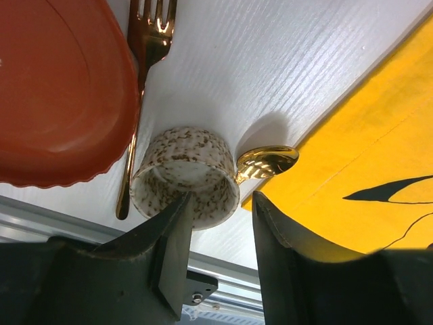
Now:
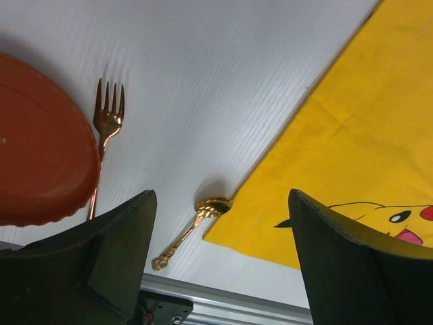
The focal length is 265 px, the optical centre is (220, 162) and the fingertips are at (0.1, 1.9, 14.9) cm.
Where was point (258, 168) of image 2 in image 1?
[347, 105]
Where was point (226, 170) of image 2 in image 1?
[293, 107]
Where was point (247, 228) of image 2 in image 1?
[307, 196]
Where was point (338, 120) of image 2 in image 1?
out of view
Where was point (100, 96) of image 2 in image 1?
out of view
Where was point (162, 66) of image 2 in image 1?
out of view
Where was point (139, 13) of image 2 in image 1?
out of view
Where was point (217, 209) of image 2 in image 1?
[272, 166]
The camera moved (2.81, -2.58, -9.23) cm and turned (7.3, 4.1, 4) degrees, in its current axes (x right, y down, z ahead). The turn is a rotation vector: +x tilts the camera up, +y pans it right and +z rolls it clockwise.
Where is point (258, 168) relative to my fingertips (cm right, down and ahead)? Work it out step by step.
Match in image 1: (347, 105)
Lens distortion: small
With the camera's turn undone = (347, 105) rotated by (-7.3, -4.1, -4) degrees = (319, 133)
Shift in x = 319 - 258 = 61 px
Pixels from centre = 319 - 220 = 99 px
Depth = (focal length * move right - pixels from centre * move ahead) / shift = (265 * 2.81 - 99 * (-9.23)) / 61 = (744.65 - (-913.77)) / 61 = 1658.42 / 61 = 27.2 cm
Right of the camera = (x - centre x) * depth / focal length = (258 - 220) * 27.2 / 265 = 3.9 cm
Down from the camera = (y - centre y) * depth / focal length = (168 - 162) * 27.2 / 265 = 0.6 cm
Offset = (right, down, depth) - fingertips = (3.9, 0.6, 27.2) - (0.1, 1.9, 14.9) = (3.8, -1.3, 12.3) cm
Between the fingers? no
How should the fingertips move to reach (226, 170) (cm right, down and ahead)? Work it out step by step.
Match in image 1: (293, 107)
Lens distortion: small
With the camera's turn undone = (293, 107) rotated by (-7.3, -4.1, -4) degrees = (269, 138)
Shift in x = 269 - 226 = 43 px
Pixels from centre = 269 - 220 = 49 px
Depth = (focal length * move right - pixels from centre * move ahead) / shift = (265 * 2.81 - 49 * (-9.23)) / 43 = (744.65 - (-452.27)) / 43 = 1196.92 / 43 = 27.8 cm
Right of the camera = (x - centre x) * depth / focal length = (226 - 220) * 27.8 / 265 = 0.6 cm
Down from the camera = (y - centre y) * depth / focal length = (170 - 162) * 27.8 / 265 = 0.8 cm
Offset = (right, down, depth) - fingertips = (0.6, 0.8, 27.8) - (0.1, 1.9, 14.9) = (0.5, -1.1, 12.9) cm
Between the fingers? no
